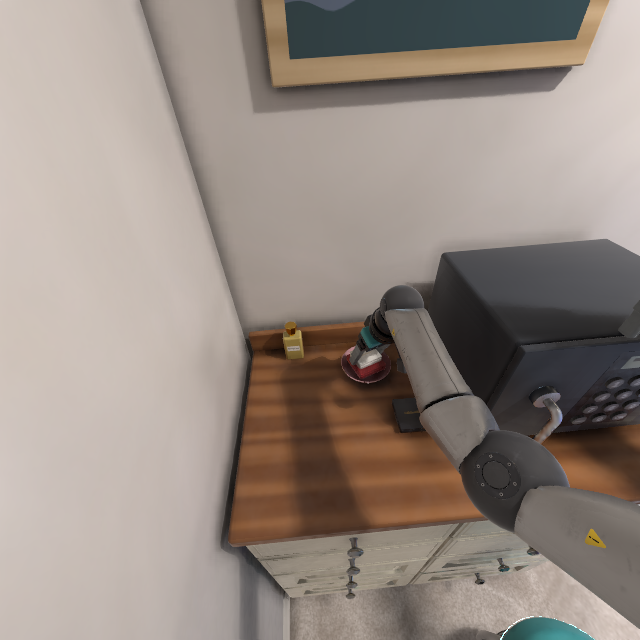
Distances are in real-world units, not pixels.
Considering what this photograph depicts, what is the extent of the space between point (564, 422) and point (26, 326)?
756 mm

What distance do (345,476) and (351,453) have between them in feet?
0.144

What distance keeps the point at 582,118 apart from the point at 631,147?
134 mm

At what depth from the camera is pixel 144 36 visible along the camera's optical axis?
387 millimetres

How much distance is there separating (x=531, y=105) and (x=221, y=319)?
679mm

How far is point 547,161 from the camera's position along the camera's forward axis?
1.808 ft

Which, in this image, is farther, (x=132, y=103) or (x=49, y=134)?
(x=132, y=103)

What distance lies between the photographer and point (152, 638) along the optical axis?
0.294m

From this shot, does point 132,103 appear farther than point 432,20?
No

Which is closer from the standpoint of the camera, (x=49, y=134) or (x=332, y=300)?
(x=49, y=134)

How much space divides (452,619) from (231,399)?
1.145 metres

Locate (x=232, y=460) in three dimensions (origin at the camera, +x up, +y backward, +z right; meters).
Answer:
(-0.287, -0.594, -0.179)

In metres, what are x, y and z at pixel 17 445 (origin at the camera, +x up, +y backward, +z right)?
(-0.078, -0.181, -0.189)

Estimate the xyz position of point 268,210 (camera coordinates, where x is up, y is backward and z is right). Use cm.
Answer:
(21.6, -57.2, -10.1)

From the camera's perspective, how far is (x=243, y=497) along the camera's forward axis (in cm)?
51.0

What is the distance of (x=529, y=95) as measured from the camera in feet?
1.581

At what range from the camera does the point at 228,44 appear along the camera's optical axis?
16.38 inches

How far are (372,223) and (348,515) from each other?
543mm

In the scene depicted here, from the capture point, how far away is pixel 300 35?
15.79 inches

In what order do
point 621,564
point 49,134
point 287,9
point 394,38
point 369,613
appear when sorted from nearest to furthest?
point 621,564 < point 49,134 < point 287,9 < point 394,38 < point 369,613

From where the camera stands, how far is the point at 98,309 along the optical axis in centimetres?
26.0

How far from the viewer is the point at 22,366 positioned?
0.189m

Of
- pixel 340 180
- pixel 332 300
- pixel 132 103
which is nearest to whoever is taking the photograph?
pixel 132 103
